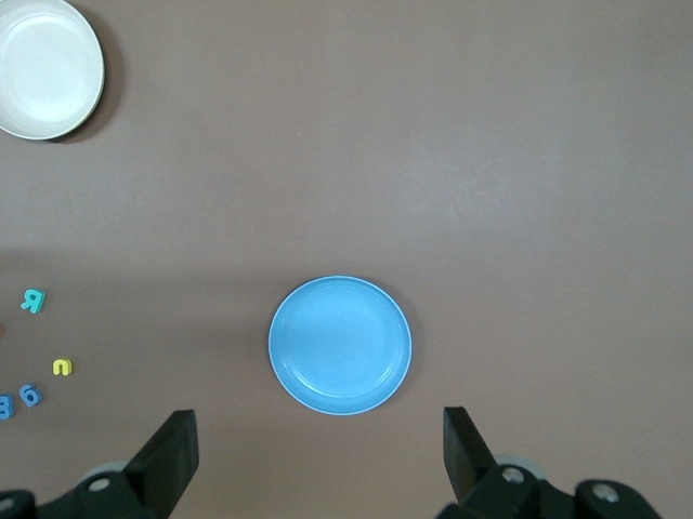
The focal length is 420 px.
- Can you tell me the distance from the gripper's fingers to the blue plate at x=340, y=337, in cm?
= 43.3
